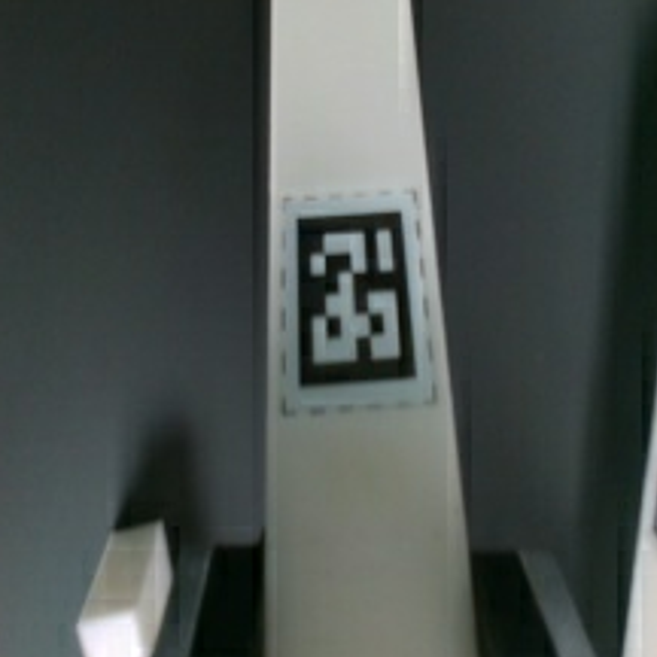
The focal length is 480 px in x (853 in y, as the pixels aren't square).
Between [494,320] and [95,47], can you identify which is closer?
[95,47]

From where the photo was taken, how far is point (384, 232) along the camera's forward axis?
85 millimetres

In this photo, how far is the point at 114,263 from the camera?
0.169 meters

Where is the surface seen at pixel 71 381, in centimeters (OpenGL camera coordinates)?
(-9.4, -1.1, -17.8)

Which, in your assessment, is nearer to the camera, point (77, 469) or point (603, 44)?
point (603, 44)

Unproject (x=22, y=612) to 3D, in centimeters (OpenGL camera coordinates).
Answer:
(-12.6, -6.6, -19.8)

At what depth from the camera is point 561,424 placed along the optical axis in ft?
0.605

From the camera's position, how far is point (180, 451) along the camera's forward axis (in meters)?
0.184

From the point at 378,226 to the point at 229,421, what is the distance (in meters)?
0.111

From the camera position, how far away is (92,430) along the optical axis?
182 millimetres

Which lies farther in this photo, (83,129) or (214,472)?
(214,472)

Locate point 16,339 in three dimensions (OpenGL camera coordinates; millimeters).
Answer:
(-112, -2, -174)

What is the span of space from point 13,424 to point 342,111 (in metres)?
0.155

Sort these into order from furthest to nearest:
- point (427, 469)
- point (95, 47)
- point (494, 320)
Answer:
point (494, 320)
point (95, 47)
point (427, 469)

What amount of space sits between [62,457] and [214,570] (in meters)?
0.137

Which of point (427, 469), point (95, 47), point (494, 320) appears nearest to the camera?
point (427, 469)

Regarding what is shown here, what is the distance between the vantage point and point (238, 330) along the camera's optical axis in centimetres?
17.4

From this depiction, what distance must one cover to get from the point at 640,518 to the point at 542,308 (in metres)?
0.070

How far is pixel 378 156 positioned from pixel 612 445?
14.7cm

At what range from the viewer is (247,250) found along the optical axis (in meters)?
0.168

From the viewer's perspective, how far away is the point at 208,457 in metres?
0.185

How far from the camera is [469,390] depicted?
7.11 inches
